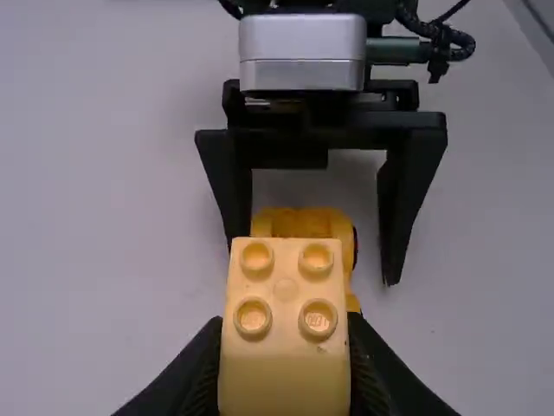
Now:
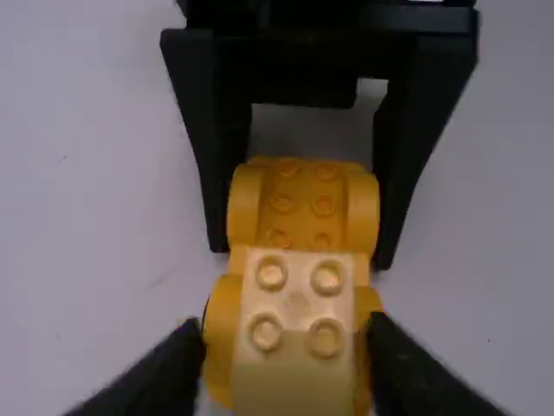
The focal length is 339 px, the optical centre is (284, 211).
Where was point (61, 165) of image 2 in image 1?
[116, 212]
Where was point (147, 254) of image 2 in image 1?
[185, 277]
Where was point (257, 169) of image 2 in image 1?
[267, 217]
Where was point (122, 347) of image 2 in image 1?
[171, 344]
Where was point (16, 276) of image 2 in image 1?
[89, 295]
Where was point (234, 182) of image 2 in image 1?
[251, 223]
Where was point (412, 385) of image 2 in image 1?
on the gripper
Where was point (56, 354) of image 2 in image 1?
[123, 349]
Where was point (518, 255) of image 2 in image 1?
[455, 272]
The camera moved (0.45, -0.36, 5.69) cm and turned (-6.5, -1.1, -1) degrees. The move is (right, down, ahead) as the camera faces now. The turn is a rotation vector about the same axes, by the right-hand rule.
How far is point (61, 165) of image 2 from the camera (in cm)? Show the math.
Match in image 1: (116, 212)
Lens distortion: small
Corrected for the turn = (116, 212) rotated by (6.5, 1.1, 1) degrees = (123, 171)
Parallax in x = 123 - 61 = 62 px
Pixels from centre = 123 - 284 = -161 px
Depth = (focal length × move right - pixels from centre × move ahead) / parallax = (339 × 0.45 - (-161) × 5.69) / 62 = (152.55 - (-916.09)) / 62 = 1068.64 / 62 = 17.2 cm
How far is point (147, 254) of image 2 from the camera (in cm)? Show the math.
Match in image 1: (185, 277)
Lens distortion: small
Corrected for the turn = (185, 277) rotated by (6.5, 1.1, 1) degrees = (193, 236)
Parallax in x = 193 - 147 = 46 px
Pixels from centre = 193 - 284 = -91 px
Depth = (focal length × move right - pixels from centre × move ahead) / parallax = (339 × 0.45 - (-91) × 5.69) / 46 = (152.55 - (-517.79)) / 46 = 670.34 / 46 = 14.6 cm
